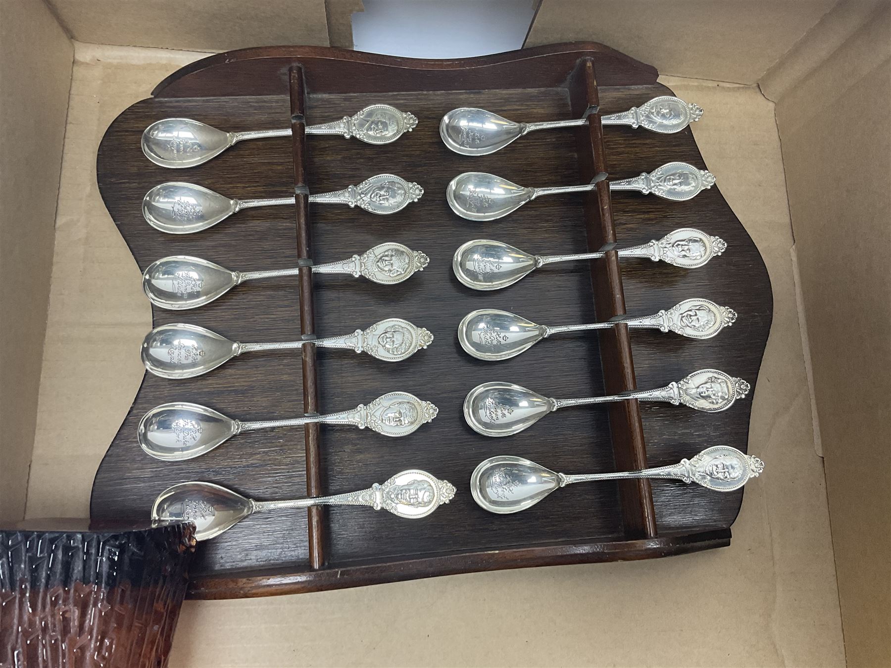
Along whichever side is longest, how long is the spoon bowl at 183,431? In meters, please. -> 0.040 m
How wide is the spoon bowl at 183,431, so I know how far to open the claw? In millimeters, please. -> 22 mm
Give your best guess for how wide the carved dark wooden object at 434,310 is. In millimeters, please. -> 264 mm
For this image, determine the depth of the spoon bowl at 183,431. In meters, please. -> 0.276 m
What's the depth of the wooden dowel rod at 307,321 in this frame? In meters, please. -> 0.271 m
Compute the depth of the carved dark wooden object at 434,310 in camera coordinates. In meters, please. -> 0.297 m
